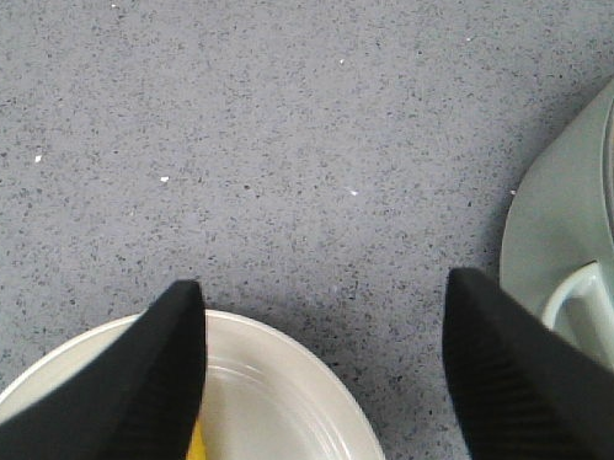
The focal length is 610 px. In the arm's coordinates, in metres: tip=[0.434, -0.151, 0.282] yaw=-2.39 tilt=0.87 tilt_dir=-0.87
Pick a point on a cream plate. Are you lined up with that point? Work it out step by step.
Cream plate: pixel (282, 420)
Where the gripper would land if lowered straight down: (289, 418)
Offset right in the image: about -0.004 m
Offset up in the image: about -0.001 m
Image right, in the arm's axes = (cos(yaw), sin(yaw)) = (cos(-2.39), sin(-2.39)) = (-0.731, -0.683)
Image up, in the arm's axes = (-sin(yaw), cos(yaw)) = (0.683, -0.731)
Move = offset right * image right + offset up * image up = -0.004 * (-0.731, -0.683) + (-0.001) * (0.683, -0.731) = (0.002, 0.003) m
New position = tip + move = (0.434, -0.151) + (0.002, 0.003) = (0.436, -0.148) m
Length of the move = sqrt(0.002^2 + 0.003^2) = 0.004 m
Lined up (within 0.02 m)? 0.004 < 0.02, so yes
